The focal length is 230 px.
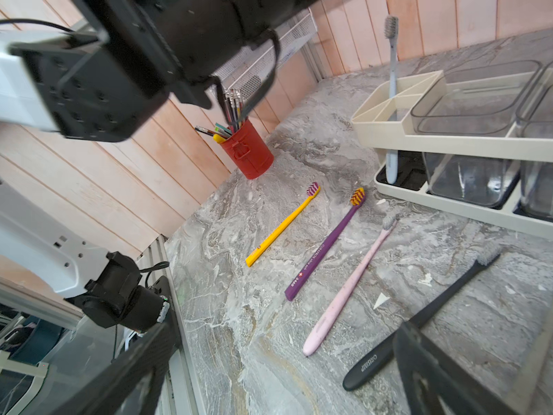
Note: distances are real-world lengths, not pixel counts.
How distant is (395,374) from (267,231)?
11.07 inches

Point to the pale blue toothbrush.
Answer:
[392, 71]

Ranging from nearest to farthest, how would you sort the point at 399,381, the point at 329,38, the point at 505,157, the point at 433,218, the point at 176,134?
the point at 505,157
the point at 399,381
the point at 433,218
the point at 176,134
the point at 329,38

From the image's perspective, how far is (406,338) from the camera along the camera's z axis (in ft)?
0.28

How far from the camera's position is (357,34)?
65.8cm

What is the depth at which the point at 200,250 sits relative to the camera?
1.752 feet

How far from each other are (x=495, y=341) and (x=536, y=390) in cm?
3.1

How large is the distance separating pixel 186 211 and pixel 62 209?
289 mm

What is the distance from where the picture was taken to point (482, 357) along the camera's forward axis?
6.96 inches

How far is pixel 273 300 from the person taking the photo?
0.33 m

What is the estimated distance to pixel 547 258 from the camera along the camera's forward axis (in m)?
0.19

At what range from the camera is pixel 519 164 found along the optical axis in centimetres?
19.1

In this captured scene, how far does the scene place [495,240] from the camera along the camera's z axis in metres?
0.22

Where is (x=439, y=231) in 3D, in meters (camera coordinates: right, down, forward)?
(0.183, 0.025, 0.255)

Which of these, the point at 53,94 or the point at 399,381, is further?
the point at 399,381

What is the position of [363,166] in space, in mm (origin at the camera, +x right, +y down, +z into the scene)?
(151, -67, 396)

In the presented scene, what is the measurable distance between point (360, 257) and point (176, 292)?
378 mm

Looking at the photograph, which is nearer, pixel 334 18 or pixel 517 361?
pixel 517 361
